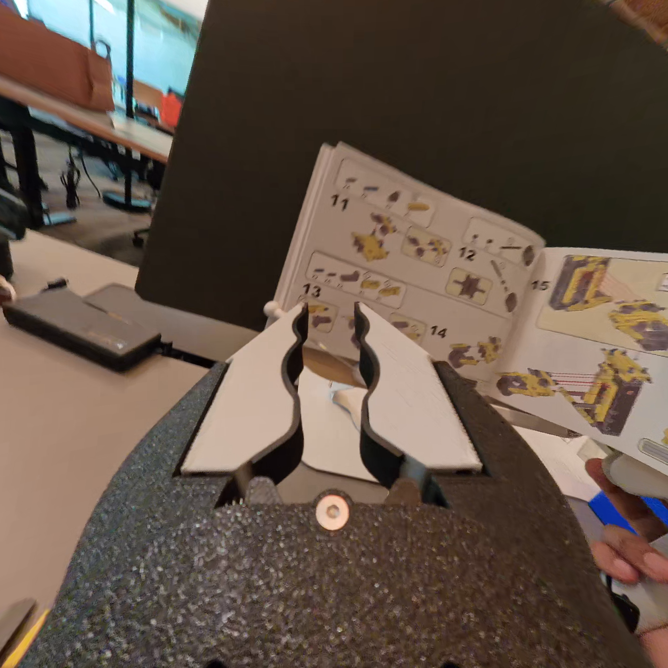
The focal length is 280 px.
| sensor-to-dark partition panel seen at (x=397, y=108) distance | 169 mm. |
| the propped instruction booklet seen at (x=415, y=253) distance to camera | 190 mm. |
| depth order pixel (x=546, y=209) vs pixel (x=468, y=437) - farther | Pixel (x=546, y=209). |
| farther from viewpoint pixel (x=593, y=83) vs pixel (x=279, y=140) | Pixel (x=593, y=83). |
| depth at pixel (x=166, y=18) | 3976 mm. |
